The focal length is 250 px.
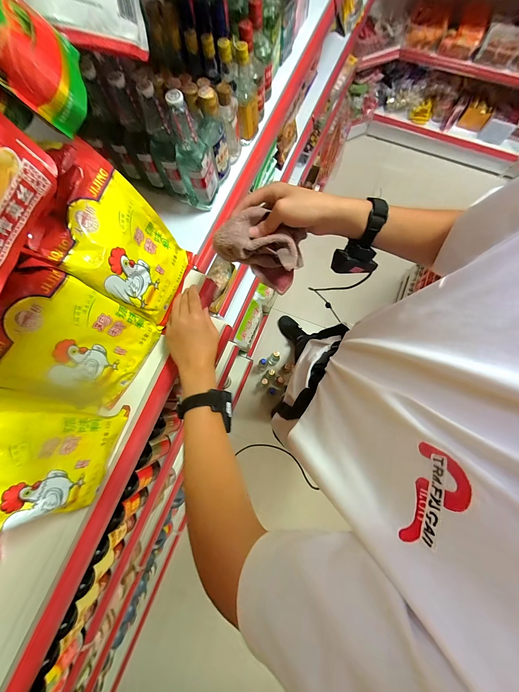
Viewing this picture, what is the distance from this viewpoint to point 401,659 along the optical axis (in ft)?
0.465

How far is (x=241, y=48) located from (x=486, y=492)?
28.57 inches

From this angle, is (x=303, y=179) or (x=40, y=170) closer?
(x=40, y=170)

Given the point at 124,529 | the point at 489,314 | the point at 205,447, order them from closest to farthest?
the point at 489,314, the point at 205,447, the point at 124,529

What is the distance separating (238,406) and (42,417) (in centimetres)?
128.7

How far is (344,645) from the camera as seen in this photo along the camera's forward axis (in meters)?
0.153

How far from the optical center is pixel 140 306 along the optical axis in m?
0.418

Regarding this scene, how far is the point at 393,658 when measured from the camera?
0.470ft

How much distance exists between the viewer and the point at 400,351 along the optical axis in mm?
283

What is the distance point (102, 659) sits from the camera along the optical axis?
1035 millimetres

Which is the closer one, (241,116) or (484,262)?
(484,262)

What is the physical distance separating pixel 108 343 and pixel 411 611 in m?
0.435

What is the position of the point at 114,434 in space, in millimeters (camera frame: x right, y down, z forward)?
(-237, 143, 408)

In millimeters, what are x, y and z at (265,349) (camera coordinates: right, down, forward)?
(37, 25, 1729)

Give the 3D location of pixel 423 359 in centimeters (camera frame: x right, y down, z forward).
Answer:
(15.9, 1.3, 25.1)

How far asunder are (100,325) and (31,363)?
94 mm

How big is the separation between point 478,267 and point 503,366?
125 millimetres

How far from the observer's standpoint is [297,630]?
0.566 ft

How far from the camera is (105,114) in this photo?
443mm

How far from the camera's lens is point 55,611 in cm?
49.1

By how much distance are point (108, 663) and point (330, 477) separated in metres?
1.675

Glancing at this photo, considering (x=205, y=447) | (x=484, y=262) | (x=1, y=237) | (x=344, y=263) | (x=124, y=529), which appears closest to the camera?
(x=1, y=237)

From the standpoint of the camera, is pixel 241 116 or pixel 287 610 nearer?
pixel 287 610
